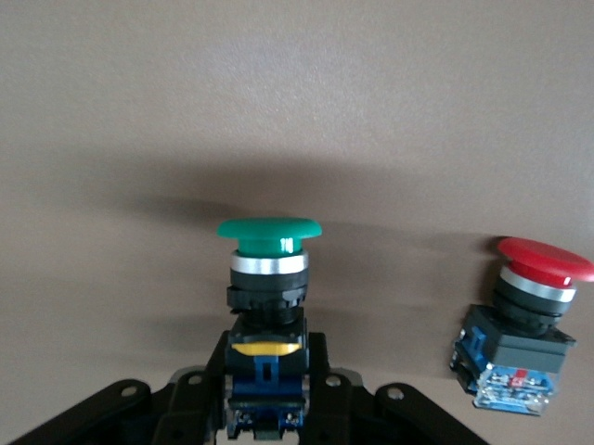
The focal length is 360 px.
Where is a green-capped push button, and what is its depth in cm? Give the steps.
Position in the image: (264, 236)
Opposite edges: (269, 218), (269, 257)
Span in pixels = 257 - 218 = 39 px
Actual span ≈ 1.5 cm
Depth = focal length × actual span / span in pixels = 360 × 1.5 / 39 = 13.8 cm
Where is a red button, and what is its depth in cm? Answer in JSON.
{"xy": [548, 264], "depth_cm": 15.2}
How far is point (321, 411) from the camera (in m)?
0.100
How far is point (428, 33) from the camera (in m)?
0.151
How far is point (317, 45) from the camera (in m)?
0.151
